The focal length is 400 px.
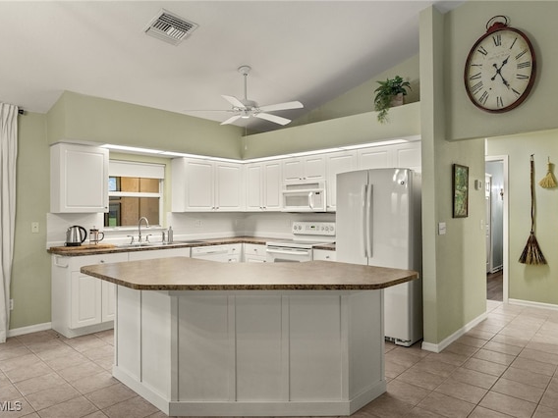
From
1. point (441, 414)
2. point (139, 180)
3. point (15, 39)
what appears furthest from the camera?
point (139, 180)

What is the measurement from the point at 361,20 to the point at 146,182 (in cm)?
348

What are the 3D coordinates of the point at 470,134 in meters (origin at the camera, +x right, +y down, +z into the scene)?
(1.79, -0.70, 3.84)

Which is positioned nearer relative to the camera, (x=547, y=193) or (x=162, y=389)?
(x=162, y=389)

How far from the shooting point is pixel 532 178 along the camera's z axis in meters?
5.43

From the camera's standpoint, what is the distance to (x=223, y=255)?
18.4 feet

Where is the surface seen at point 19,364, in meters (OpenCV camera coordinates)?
(-2.25, 1.35, 3.45)

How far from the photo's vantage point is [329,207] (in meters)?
5.23

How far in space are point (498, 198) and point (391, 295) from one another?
5543 mm

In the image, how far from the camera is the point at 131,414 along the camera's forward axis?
258cm

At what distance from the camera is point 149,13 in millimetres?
3281

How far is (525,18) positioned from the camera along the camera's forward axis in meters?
3.51

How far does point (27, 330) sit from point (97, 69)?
2.88 metres

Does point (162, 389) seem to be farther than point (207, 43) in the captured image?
No

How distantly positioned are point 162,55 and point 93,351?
9.56 feet

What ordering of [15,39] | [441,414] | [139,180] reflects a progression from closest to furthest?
[441,414]
[15,39]
[139,180]

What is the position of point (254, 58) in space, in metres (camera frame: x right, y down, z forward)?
(-0.26, -1.60, 4.28)

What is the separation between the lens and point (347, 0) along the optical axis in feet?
11.6

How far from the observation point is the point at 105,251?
431cm

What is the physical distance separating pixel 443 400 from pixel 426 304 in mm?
1157

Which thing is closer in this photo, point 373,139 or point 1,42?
point 1,42

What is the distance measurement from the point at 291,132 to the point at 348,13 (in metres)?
1.97

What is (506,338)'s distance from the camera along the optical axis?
421 centimetres
